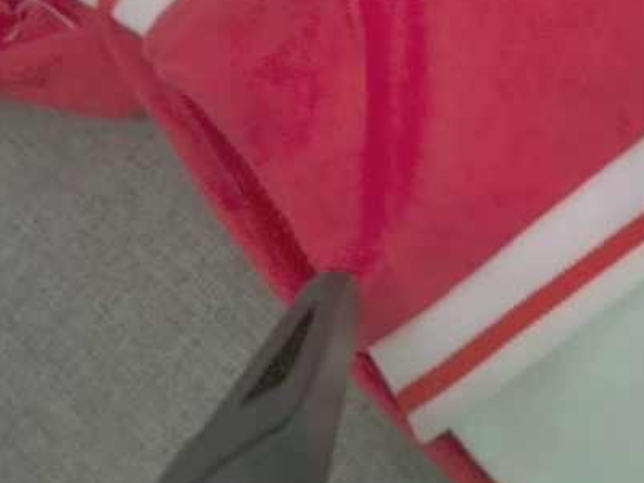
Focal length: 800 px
**Question:** Seen from the camera, which is farther off, pixel (433, 461) or pixel (24, 28)?
**Answer:** pixel (24, 28)

**Question:** For this image, determine the depth of pixel (398, 113). Answer in centimeters. Number only.
**Answer:** 12.5

**Question:** Camera-to-pixel (58, 36) range? Answer in centimeters. Number only.
**Answer:** 15.4

**Question:** What's the camera depth reading for pixel (7, 461)? Answer in centimeters. Number only.
**Answer:** 15.9

**Question:** Pixel (314, 161) is how far from the camera? Answer in centimeters. Number only.
**Answer:** 12.8

**Question:** depth from camera for pixel (18, 184)
Answer in centimeters. Number only.
**Answer:** 16.9

**Question:** Checking: how far is pixel (7, 461) from pixel (58, 36)? Answer in centimeters. Number only.
**Answer:** 7.6

**Question:** Determine the distance from pixel (24, 28) to pixel (314, 161). Answer in centimeters. Number only.
**Answer:** 6.9

